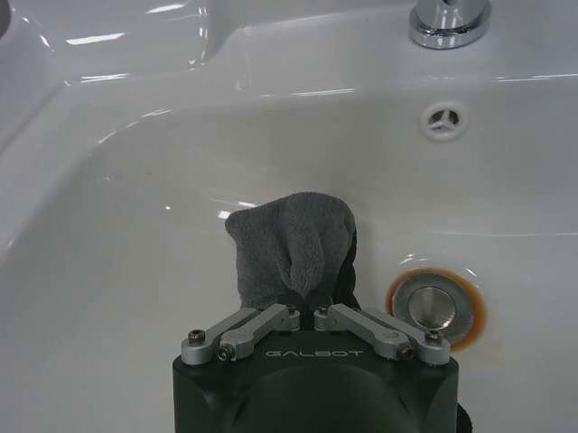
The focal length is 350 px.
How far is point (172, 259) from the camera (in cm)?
30.8
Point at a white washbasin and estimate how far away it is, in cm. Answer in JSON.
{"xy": [135, 271], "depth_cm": 30.0}
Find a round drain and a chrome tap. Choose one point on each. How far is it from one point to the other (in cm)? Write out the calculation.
Round drain: pixel (434, 305), depth ≈ 26.7 cm
Chrome tap: pixel (450, 20), depth ≈ 22.3 cm
Gap across the image ≈ 19.4 cm
Depth gap = 26.7 - 22.3 = 4.4 cm
Distance = sqrt(gap across the image^2 + depth gap^2) = sqrt(19.4^2 + 4.4^2) = 19.9 cm
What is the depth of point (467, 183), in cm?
25.5
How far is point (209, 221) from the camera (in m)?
0.313
